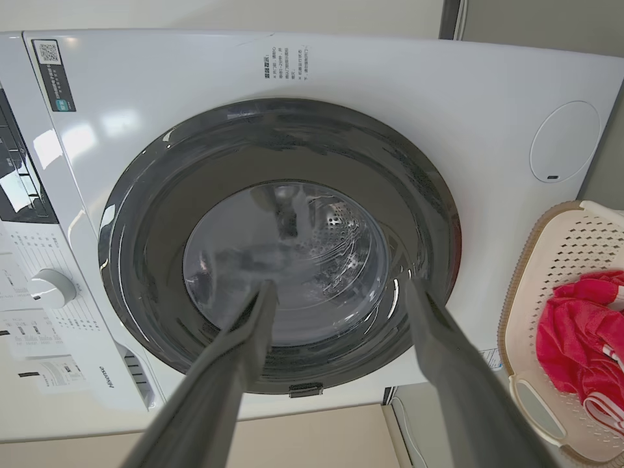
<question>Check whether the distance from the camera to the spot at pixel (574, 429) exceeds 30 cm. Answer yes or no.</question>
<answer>Yes</answer>
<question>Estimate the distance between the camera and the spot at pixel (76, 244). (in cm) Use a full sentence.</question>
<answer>From the look of it, the spot at pixel (76, 244) is 48.2 cm from the camera.</answer>
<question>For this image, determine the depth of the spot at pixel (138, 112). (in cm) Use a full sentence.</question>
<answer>The spot at pixel (138, 112) has a depth from the camera of 40.2 cm.</answer>
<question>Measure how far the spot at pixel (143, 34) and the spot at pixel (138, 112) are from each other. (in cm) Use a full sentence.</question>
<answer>From the spot at pixel (143, 34) to the spot at pixel (138, 112) it is 8.2 cm.</answer>
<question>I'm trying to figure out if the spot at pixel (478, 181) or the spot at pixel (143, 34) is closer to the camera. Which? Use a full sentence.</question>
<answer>Comparing the spot at pixel (478, 181) and the spot at pixel (143, 34), the smaller distance from the camera belongs to the spot at pixel (143, 34).</answer>
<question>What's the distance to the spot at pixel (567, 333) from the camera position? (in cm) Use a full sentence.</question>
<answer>The distance from the camera to the spot at pixel (567, 333) is 41.1 cm.</answer>
